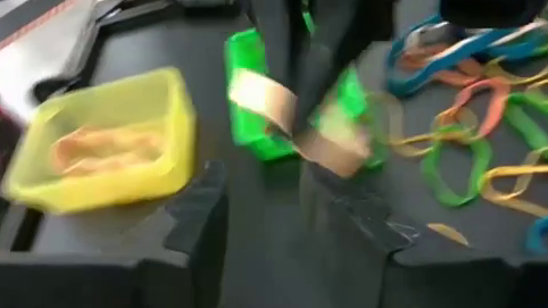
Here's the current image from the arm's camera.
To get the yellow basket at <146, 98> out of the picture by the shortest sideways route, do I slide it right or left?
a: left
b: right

a

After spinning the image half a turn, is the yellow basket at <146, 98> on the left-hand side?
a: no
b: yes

a

